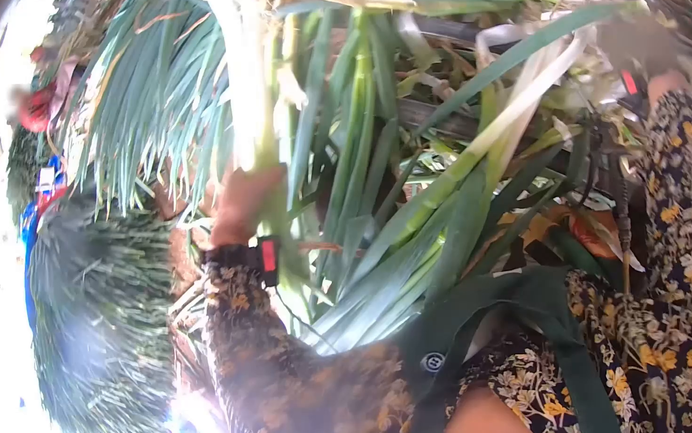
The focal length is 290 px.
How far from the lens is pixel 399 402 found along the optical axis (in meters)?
0.20

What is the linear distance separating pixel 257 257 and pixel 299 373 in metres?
0.16

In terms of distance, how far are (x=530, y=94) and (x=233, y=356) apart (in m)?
0.51

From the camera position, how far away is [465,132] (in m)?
0.42

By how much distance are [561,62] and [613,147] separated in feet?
0.49

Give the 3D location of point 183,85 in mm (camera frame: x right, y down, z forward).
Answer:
(-410, -320, 579)

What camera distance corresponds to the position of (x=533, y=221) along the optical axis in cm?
46.8

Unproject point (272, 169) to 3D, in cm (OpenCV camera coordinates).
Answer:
(-10.2, -6.4, 38.4)

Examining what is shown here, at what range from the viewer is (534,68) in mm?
334

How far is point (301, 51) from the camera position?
0.45 metres

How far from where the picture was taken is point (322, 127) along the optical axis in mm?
525

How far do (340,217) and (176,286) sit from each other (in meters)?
1.14

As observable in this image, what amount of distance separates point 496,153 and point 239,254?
376mm

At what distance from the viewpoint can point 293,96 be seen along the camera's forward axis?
0.45 metres

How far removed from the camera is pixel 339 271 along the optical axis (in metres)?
0.43

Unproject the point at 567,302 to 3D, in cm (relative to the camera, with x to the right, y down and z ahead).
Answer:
(21.7, 8.4, 21.5)

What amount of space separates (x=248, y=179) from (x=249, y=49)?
0.18 m

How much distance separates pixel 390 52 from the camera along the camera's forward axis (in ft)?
1.48
